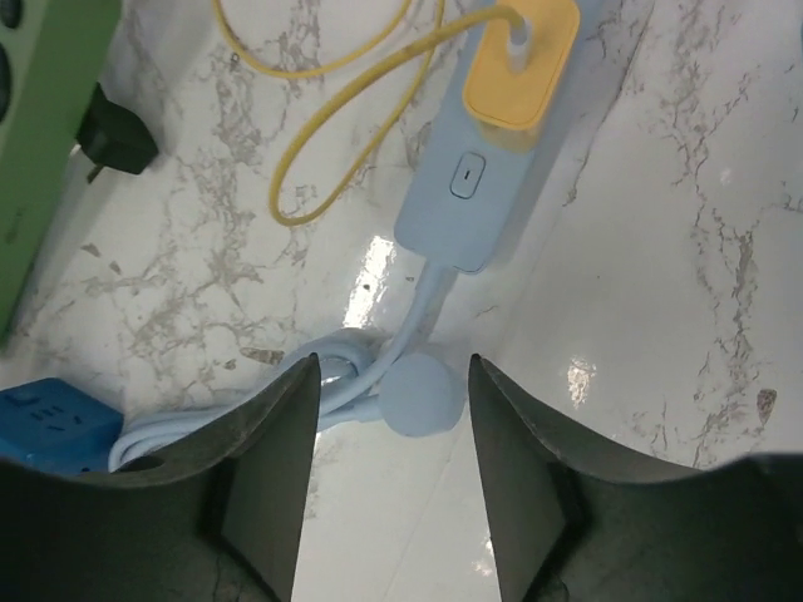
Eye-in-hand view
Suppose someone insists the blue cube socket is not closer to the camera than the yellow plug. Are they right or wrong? Right.
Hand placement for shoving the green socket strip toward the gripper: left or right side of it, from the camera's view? Left.
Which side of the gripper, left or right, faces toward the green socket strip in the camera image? Left.
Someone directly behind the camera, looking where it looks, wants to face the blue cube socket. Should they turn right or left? Left.
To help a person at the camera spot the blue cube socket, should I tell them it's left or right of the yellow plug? Left.
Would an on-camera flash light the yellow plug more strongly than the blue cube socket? Yes.
